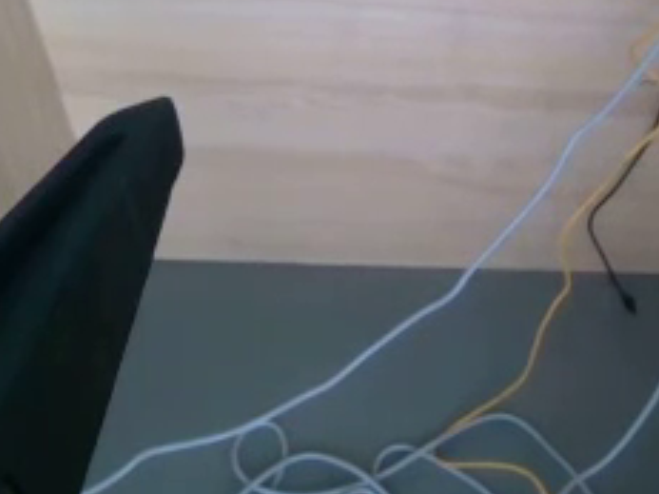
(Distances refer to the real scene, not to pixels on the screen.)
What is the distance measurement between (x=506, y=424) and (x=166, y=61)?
0.54 m

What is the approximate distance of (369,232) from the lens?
117.9cm

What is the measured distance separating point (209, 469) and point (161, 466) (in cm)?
5.2

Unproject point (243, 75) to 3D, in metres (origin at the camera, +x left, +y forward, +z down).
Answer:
(0.086, 1.010, -0.176)

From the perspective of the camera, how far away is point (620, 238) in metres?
1.13

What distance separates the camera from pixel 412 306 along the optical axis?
1.18 m

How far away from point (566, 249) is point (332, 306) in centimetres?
29.5

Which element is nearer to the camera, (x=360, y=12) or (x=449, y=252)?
(x=360, y=12)

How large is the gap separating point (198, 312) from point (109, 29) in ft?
1.21

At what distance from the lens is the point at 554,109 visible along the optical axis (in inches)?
39.16

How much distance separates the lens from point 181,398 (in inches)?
44.94

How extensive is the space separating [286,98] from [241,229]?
9.04 inches

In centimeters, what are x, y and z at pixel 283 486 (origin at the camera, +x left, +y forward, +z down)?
(4.4, 107.8, 25.7)

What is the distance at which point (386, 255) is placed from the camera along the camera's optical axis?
121.1 cm

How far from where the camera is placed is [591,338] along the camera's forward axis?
1140 mm

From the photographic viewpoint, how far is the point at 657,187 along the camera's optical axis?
3.477 feet

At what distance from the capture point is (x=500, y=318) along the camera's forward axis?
45.76 inches

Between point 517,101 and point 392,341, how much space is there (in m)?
0.33

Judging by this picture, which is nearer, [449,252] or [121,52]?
[121,52]

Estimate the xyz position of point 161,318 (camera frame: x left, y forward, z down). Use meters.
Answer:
(0.196, 1.212, 0.085)
